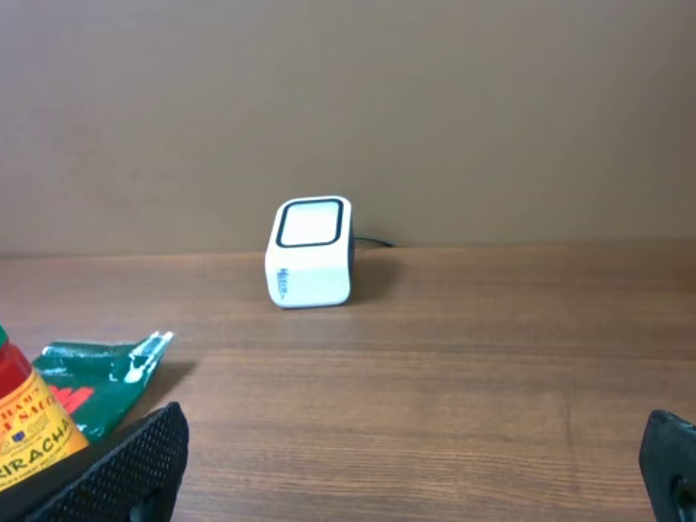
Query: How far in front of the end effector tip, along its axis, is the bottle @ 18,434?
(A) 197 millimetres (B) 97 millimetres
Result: (B) 97 millimetres
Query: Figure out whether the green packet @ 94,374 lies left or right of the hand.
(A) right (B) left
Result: (B) left
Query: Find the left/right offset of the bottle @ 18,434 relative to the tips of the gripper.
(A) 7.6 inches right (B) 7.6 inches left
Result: (B) 7.6 inches left
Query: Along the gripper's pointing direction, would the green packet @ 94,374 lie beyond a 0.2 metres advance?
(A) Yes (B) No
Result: (A) Yes
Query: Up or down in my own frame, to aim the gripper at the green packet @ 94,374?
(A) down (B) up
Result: (A) down
